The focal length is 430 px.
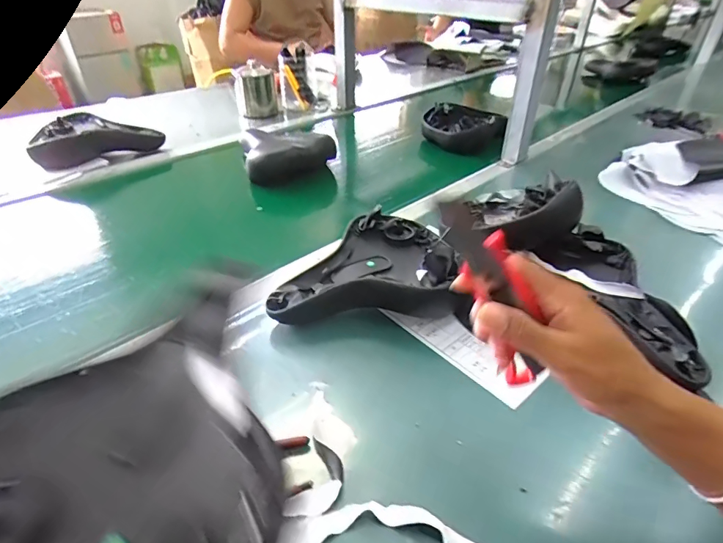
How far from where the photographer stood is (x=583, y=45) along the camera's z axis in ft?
7.357

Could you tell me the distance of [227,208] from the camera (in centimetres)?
108.8

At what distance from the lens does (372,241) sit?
58.2 cm

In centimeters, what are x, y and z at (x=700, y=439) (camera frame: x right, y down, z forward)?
(20.6, 10.2, 26.3)

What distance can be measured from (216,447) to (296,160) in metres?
0.643

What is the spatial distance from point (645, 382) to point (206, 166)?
0.977m

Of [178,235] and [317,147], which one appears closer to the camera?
[317,147]

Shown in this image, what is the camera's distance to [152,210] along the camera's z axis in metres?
1.023

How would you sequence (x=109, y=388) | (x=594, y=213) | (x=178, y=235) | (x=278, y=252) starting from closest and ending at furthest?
(x=109, y=388) < (x=594, y=213) < (x=178, y=235) < (x=278, y=252)

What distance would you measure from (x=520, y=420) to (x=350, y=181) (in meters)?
1.057

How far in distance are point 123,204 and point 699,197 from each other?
3.839 ft

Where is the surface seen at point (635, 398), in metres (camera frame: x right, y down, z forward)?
(0.164, 0.076, 0.259)

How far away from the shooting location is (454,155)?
1016 mm

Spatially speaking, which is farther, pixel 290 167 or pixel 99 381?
pixel 290 167

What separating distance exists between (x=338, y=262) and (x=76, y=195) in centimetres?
72.2

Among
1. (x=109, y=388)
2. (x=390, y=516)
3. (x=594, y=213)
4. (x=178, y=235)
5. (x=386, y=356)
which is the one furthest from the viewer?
(x=178, y=235)

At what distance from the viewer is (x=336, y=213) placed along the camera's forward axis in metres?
1.482

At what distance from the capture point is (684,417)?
0.857ft

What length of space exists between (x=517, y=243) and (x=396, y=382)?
0.233 m

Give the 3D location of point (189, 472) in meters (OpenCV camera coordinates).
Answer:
(-0.093, 0.108, 0.233)

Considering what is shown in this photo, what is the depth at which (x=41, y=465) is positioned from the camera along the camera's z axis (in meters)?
0.229

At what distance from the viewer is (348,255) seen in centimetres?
55.5
